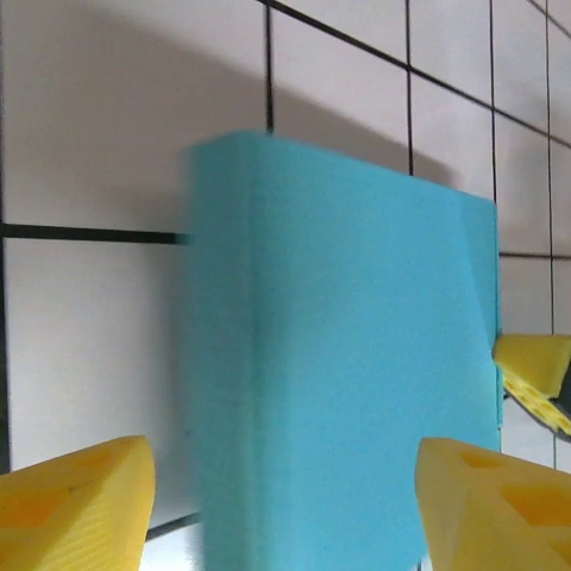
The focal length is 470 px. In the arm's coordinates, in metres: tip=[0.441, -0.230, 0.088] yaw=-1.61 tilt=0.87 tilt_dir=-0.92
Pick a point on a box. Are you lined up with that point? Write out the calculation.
Box: pixel (338, 358)
Spot straight below the gripper: (119, 402)
Error right in the picture: about 0.059 m
Error up in the picture: about 0.013 m
Picture right, in the arm's axes = (cos(yaw), sin(yaw)) = (cos(-1.61), sin(-1.61)) = (-0.039, -0.999)
Picture up, in the arm's axes = (-sin(yaw), cos(yaw)) = (0.999, -0.039)
Move = error right * picture right + error up * picture up = 0.059 * (-0.039, -0.999) + 0.013 * (0.999, -0.039) = (0.011, -0.059) m
Target = tip + move = (0.441, -0.230) + (0.011, -0.059) = (0.452, -0.289) m
Distance to move = sqrt(0.011^2 + (-0.059)^2) = 0.060 m
Lined up (within 0.02 m)? 0.060 >= 0.02, so no
